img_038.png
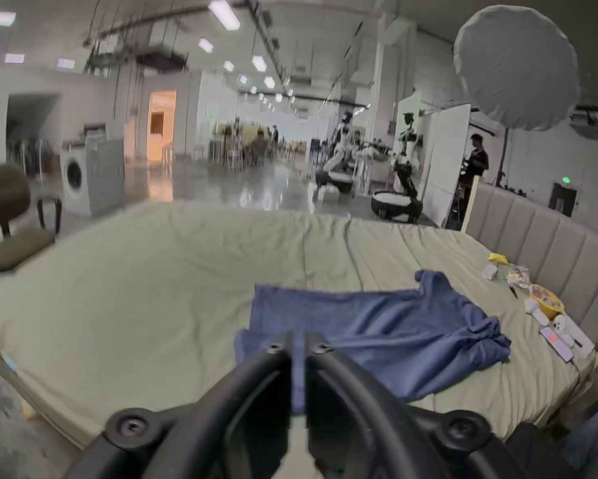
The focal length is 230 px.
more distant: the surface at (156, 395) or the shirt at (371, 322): the shirt at (371, 322)
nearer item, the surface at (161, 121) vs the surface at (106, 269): the surface at (106, 269)
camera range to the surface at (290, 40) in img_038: 616.0 centimetres
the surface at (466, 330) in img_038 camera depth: 46.6 centimetres
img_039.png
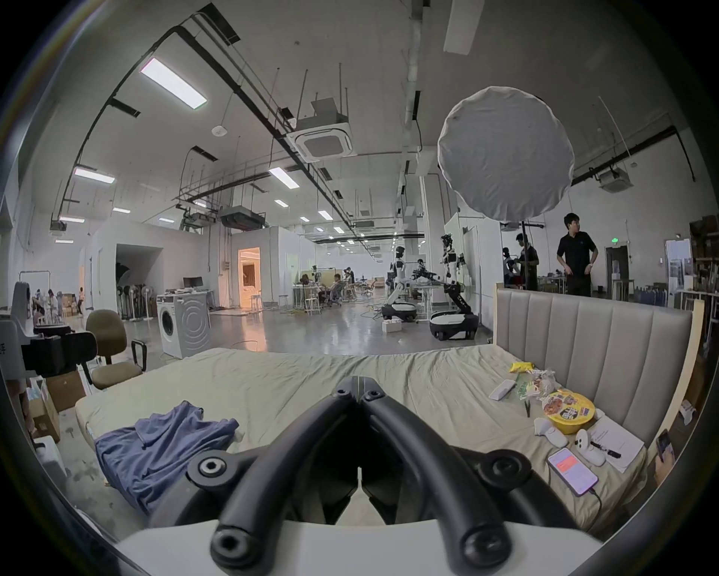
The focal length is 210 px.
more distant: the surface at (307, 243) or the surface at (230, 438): the surface at (307, 243)
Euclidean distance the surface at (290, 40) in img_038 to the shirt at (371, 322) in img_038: 912.9 centimetres
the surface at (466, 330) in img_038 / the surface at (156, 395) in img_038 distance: 67.4 centimetres
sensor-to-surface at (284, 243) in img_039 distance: 755.7 centimetres
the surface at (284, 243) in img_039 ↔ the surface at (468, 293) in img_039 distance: 645.8 centimetres
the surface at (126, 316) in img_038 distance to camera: 38.9 centimetres
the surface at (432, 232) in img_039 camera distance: 601.2 centimetres
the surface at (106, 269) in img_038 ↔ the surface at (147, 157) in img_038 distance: 773.3 centimetres
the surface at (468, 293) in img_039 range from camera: 384.8 centimetres
